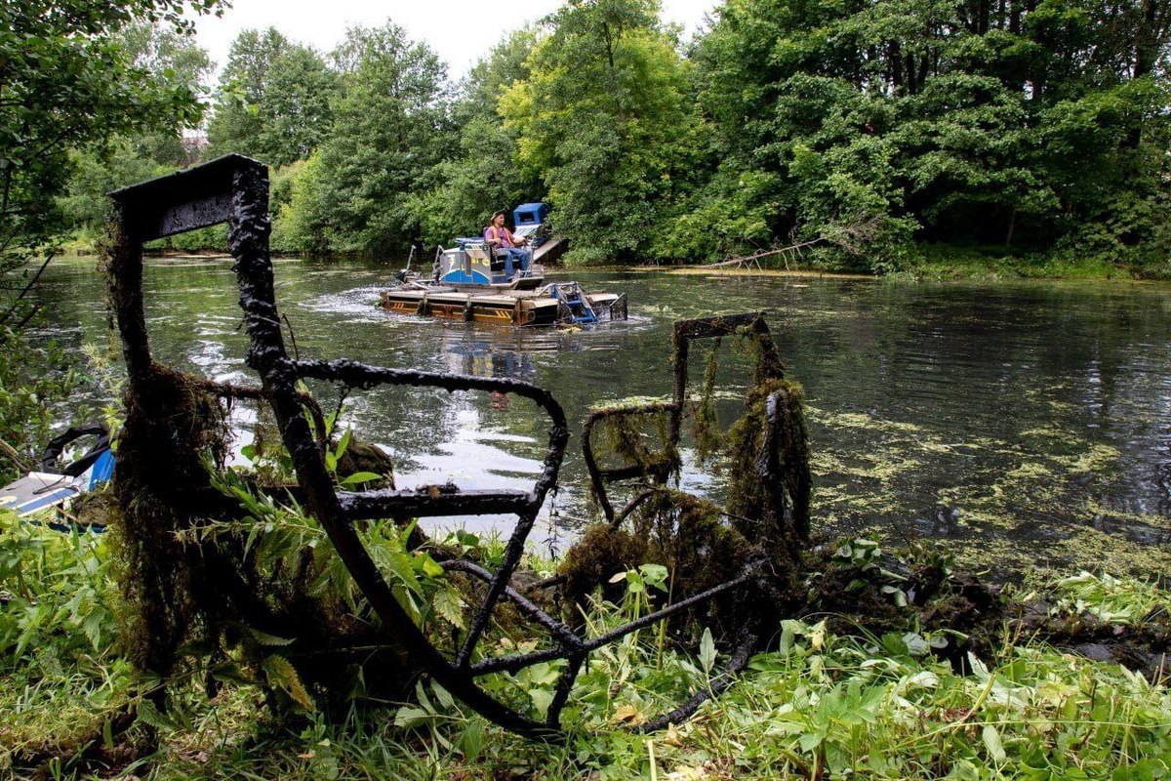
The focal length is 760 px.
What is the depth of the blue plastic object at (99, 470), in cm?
462.9
